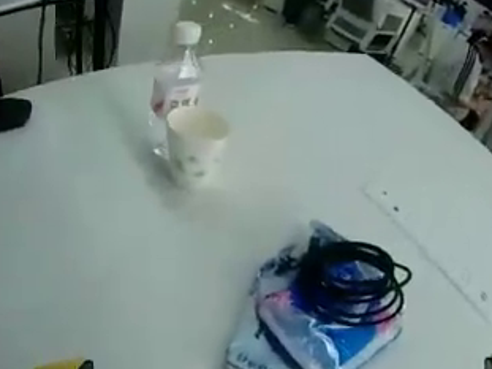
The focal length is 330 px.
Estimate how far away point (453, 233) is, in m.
0.508
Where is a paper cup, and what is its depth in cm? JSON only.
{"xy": [193, 167], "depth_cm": 35.6}
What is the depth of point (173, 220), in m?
0.355
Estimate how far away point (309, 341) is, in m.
0.273
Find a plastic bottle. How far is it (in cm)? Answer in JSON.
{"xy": [179, 75], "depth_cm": 33.3}
